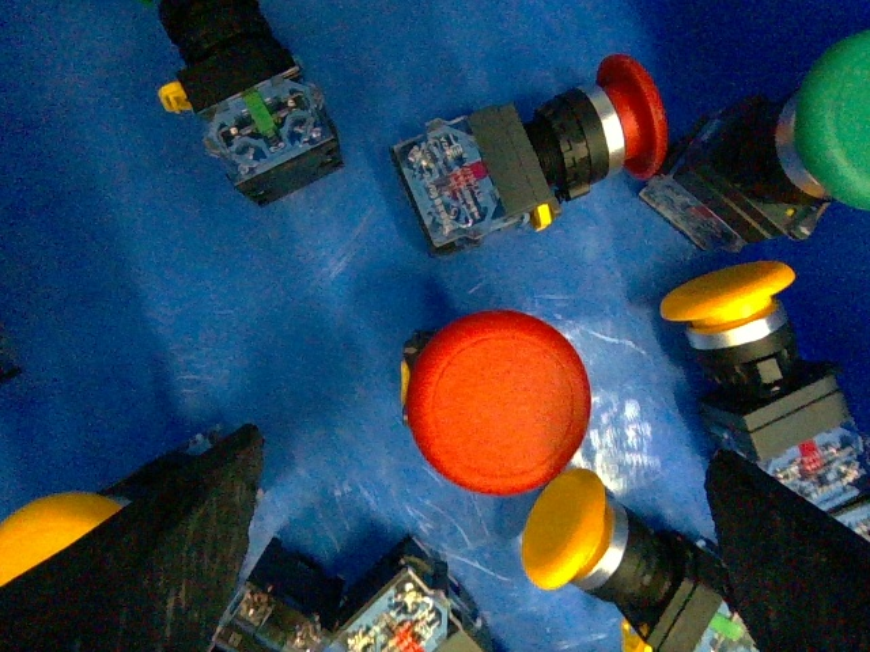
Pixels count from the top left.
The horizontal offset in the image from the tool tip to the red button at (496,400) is 3 mm right.
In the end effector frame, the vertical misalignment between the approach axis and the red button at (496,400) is 5 mm up.
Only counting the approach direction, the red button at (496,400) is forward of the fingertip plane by 8 mm.
